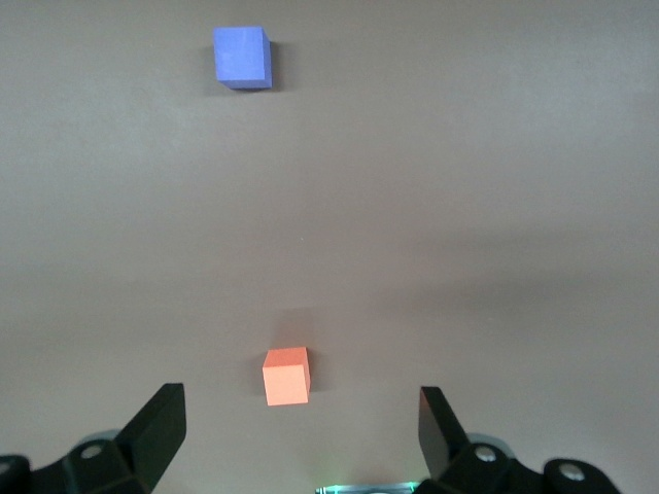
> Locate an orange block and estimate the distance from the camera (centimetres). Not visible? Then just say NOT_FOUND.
x=286, y=376, 58.2 centimetres
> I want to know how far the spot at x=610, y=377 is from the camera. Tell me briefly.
64.7 centimetres.
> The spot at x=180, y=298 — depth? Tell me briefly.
Estimated at 61.4 centimetres.
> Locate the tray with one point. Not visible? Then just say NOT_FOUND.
NOT_FOUND
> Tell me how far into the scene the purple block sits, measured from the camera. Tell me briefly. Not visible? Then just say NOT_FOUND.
About 47.9 centimetres.
